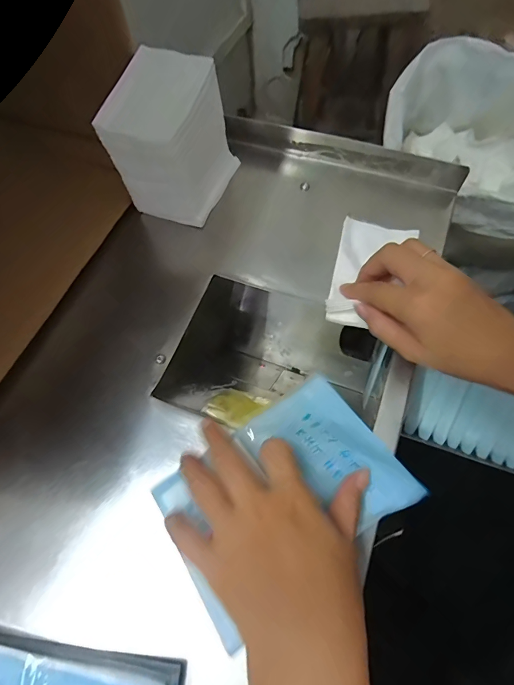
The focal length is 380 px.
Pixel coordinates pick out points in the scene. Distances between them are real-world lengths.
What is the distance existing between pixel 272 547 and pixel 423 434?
245 mm

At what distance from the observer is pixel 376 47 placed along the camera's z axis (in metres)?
1.11

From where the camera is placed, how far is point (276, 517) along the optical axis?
21.5 centimetres

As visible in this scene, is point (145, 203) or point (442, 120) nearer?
point (145, 203)

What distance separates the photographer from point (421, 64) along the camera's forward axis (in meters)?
0.70

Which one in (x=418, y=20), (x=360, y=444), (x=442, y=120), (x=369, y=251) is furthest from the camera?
(x=418, y=20)

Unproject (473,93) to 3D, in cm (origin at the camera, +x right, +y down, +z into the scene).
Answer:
(40.3, -46.3, 70.1)

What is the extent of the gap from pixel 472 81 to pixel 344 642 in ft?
2.84

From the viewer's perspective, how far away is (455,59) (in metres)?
0.66

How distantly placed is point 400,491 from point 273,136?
1.203 feet

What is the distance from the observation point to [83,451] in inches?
11.64

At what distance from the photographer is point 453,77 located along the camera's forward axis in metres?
0.69

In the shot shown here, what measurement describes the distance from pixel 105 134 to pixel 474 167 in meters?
0.69

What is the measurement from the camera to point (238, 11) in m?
1.23

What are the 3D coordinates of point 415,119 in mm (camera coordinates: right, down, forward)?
(344, -485, 821)

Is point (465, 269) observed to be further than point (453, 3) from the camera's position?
No

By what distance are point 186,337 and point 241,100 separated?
136.1cm

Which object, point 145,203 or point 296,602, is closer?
point 296,602

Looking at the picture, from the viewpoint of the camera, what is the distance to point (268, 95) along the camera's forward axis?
1428mm

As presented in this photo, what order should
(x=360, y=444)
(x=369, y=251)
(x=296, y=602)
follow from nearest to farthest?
1. (x=296, y=602)
2. (x=360, y=444)
3. (x=369, y=251)

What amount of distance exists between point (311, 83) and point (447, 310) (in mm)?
1196

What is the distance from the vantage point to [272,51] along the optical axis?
4.256 ft

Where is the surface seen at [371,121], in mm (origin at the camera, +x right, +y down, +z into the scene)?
(407, -788, 1344)
